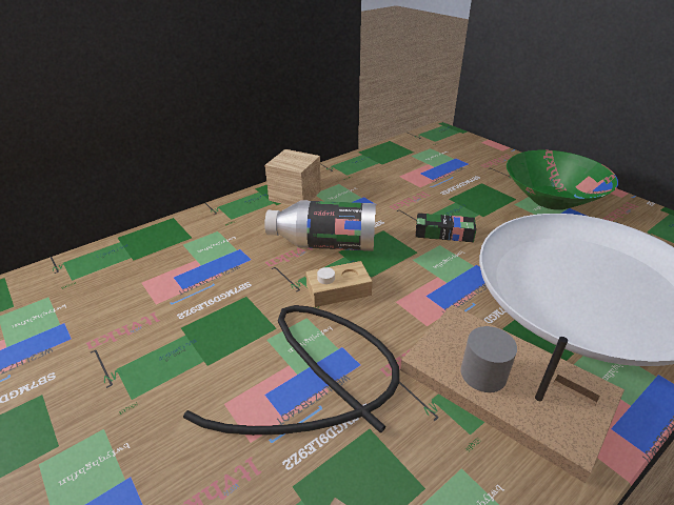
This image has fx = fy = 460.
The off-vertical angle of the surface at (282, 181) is 0 deg.
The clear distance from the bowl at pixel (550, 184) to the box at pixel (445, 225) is 81 mm.
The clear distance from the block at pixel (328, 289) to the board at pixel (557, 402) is 78 mm.
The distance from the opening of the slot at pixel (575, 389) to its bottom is 8 mm.
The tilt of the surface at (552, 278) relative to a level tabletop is 0 deg.
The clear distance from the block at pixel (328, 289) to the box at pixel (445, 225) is 101 mm.
